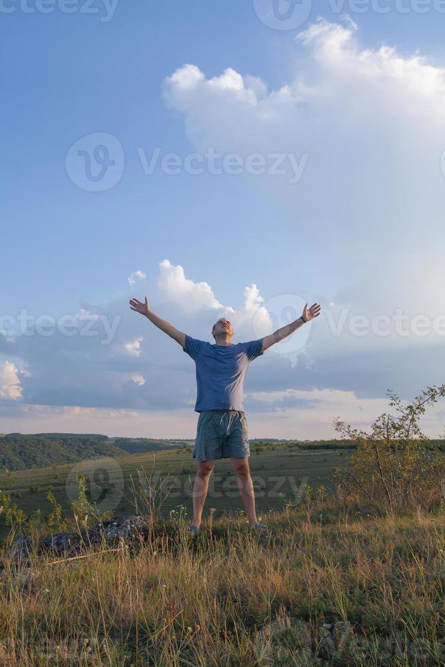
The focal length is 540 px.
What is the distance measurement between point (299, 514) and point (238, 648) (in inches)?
202

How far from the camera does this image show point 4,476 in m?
45.0

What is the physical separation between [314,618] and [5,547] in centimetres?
431

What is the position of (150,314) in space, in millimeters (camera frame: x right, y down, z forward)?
(-878, -227, 6512)

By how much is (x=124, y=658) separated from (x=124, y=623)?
0.52 m

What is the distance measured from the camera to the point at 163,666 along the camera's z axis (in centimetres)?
276

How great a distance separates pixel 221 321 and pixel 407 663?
14.8ft

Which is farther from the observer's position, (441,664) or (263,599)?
(263,599)

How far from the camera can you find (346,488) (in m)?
9.93

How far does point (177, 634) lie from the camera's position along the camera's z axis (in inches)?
122

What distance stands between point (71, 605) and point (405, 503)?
21.0ft

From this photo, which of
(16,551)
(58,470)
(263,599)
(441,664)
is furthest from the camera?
(58,470)

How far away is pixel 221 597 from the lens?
11.7ft

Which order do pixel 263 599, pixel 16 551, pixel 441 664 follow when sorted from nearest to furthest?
pixel 441 664
pixel 263 599
pixel 16 551

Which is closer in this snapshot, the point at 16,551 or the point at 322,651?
the point at 322,651

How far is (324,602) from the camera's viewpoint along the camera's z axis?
3.37 meters

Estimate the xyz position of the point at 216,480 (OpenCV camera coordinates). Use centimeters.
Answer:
(-29, 662, 2416)

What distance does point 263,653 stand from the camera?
106 inches

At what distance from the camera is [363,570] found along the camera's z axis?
3.79 metres

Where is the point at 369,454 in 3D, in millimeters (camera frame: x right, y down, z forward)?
(2593, 2136, 9508)

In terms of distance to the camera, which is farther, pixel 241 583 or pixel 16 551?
pixel 16 551

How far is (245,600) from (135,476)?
24.9 metres

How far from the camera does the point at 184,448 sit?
55.2 meters
